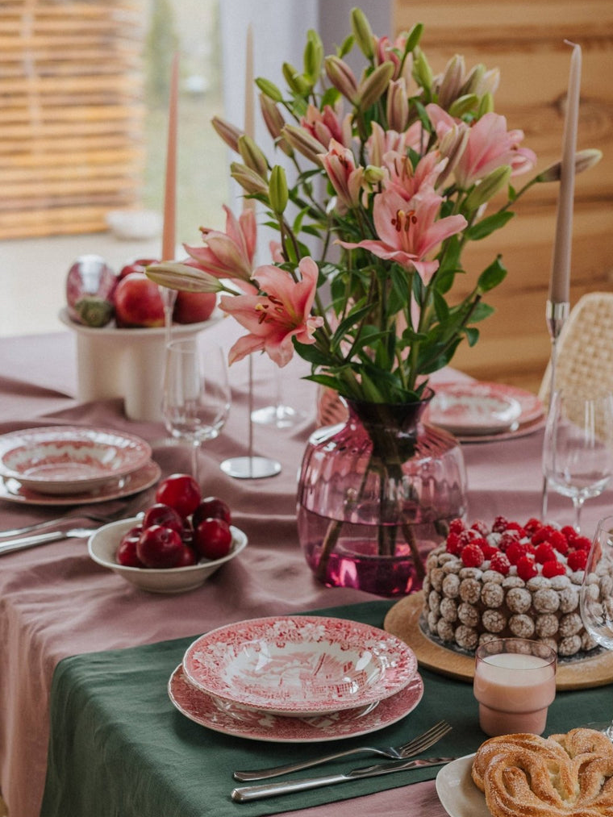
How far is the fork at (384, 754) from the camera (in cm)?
101.8
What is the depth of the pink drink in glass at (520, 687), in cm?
102.9
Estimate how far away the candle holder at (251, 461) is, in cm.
167.8
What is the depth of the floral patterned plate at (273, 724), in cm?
105.5
